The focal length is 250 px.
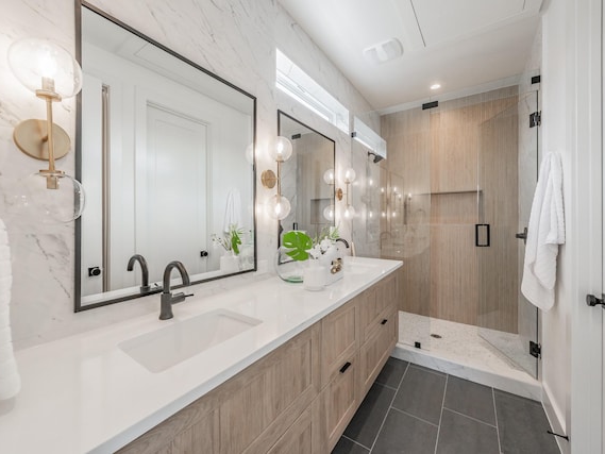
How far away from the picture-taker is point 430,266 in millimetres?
3045

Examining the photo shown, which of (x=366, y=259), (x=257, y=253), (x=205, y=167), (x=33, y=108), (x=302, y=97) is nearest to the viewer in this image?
(x=33, y=108)

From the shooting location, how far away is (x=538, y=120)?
1911 millimetres

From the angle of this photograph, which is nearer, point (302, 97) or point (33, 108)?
point (33, 108)

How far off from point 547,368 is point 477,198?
5.51 feet

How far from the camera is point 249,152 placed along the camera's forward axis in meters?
1.58

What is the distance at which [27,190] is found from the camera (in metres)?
0.83

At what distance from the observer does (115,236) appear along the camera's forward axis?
1046mm

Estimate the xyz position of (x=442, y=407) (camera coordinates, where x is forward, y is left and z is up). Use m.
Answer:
(1.72, -0.97, -1.25)

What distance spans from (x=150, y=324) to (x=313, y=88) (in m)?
2.13

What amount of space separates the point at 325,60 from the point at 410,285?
254cm

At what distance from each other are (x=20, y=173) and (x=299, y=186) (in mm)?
1502

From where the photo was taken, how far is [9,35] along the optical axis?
2.64 feet

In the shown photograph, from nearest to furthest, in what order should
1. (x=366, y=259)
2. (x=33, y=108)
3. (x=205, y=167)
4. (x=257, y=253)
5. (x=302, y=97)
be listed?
(x=33, y=108) → (x=205, y=167) → (x=257, y=253) → (x=302, y=97) → (x=366, y=259)

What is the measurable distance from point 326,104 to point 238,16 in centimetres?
114

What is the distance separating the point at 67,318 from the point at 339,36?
2454 mm

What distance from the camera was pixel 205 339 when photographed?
3.76 ft

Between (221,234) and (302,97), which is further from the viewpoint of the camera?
(302,97)

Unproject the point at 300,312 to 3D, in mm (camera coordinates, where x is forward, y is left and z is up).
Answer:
(1127, 5, -377)

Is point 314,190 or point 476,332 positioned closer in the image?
point 314,190

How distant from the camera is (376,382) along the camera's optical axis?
2027 millimetres

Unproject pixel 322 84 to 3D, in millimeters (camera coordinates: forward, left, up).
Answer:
(2245, -187, 1262)

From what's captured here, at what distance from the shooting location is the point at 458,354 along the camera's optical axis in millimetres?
2212
